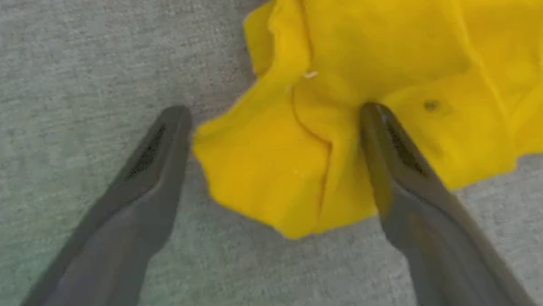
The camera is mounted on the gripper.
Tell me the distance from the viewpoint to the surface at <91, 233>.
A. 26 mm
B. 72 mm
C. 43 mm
B.
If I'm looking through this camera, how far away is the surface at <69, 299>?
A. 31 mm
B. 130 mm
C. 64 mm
C.
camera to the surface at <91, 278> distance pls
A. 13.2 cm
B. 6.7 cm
B.
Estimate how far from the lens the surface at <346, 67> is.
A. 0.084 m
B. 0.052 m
A.
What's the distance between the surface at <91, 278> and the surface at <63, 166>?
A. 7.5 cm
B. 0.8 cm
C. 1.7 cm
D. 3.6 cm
D.
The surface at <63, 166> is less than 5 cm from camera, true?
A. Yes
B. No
B.
